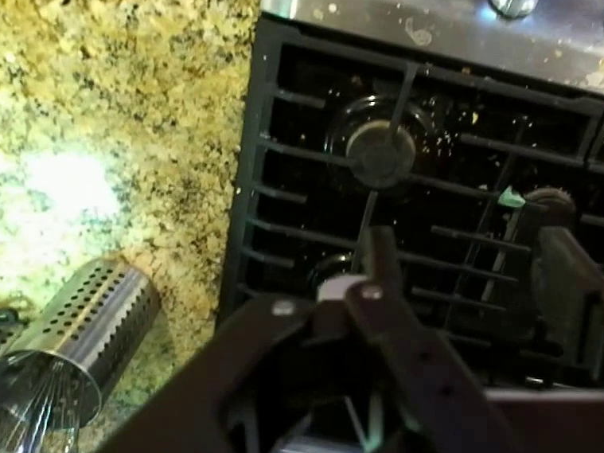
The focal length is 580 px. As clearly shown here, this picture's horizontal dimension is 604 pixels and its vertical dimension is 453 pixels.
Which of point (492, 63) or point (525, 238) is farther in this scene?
point (525, 238)

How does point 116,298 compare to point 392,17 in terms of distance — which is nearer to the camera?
point 392,17

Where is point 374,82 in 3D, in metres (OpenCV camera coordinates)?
(0.083, -0.164, 0.657)

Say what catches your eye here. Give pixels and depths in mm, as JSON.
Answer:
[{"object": "granite counter", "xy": [90, 92], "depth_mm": 698}]

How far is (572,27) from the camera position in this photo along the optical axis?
57.3cm

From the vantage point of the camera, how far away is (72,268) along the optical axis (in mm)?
827

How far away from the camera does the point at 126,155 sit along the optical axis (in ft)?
2.396

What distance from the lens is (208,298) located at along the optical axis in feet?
2.689

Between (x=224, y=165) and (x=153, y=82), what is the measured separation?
12.2 cm

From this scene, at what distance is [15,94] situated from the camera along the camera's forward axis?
71.3 centimetres

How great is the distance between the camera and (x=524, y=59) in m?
0.581

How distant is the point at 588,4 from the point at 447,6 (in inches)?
5.86

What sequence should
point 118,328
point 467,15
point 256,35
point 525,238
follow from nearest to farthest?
point 467,15, point 256,35, point 525,238, point 118,328

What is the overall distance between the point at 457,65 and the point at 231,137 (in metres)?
0.272

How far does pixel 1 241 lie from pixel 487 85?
0.653 meters

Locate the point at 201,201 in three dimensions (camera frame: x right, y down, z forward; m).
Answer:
(-0.123, -0.031, 0.746)

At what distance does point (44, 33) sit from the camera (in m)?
0.672

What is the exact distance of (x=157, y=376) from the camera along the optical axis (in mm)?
901
